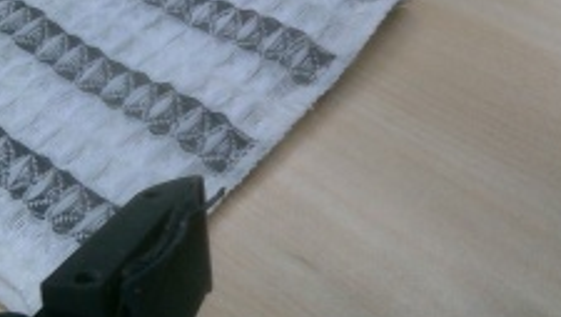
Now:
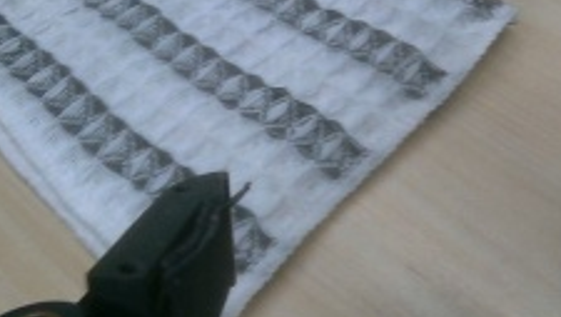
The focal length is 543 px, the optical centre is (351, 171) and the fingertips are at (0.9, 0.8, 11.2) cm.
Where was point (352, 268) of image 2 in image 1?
[241, 263]
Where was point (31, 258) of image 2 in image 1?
out of view
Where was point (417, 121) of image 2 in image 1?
[306, 106]
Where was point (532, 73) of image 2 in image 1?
[427, 51]
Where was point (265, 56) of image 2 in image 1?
[152, 52]
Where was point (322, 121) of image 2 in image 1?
[207, 113]
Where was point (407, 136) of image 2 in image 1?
[296, 122]
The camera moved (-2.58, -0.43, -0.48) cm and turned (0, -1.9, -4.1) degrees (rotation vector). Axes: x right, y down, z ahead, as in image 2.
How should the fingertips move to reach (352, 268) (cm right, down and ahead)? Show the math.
In image 1: (241, 263)
Lens distortion: small
With the camera's turn undone = (241, 263) rotated by (0, 1.9, 4.1) degrees = (253, 255)
Shift in x = 253 - 352 = -99 px
Pixels from centre = 253 - 351 = -98 px
Depth = (focal length * move right - pixels from centre * move ahead) / shift = (543 * (-2.58) - (-98) * (-0.48)) / (-99) = (-1400.94 - 47.04) / (-99) = -1447.98 / (-99) = 14.6 cm
Right of the camera = (x - centre x) * depth / focal length = (352 - 351) * 14.6 / 543 = 0.0 cm
Down from the camera = (y - centre y) * depth / focal length = (268 - 171) * 14.6 / 543 = 2.6 cm
From the fingertips = (right, down, depth) - fingertips = (0.0, 2.6, 14.6) - (0.9, 0.8, 11.2) = (-0.9, 1.8, 3.4) cm
If I closed now, would that point be between the fingertips? no
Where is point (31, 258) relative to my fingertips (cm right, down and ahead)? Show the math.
In image 1: out of view, so can't triangulate
Depth by eye: about 14.7 cm
Right of the camera = (x - centre x) * depth / focal length = (31 - 351) * 14.7 / 543 = -8.7 cm
Down from the camera = (y - centre y) * depth / focal length = (258 - 171) * 14.7 / 543 = 2.4 cm
From the fingertips = (right, down, depth) - fingertips = (-8.7, 2.4, 14.7) - (0.9, 0.8, 11.2) = (-9.6, 1.6, 3.5) cm
If I closed now, would that point be between the fingertips? no
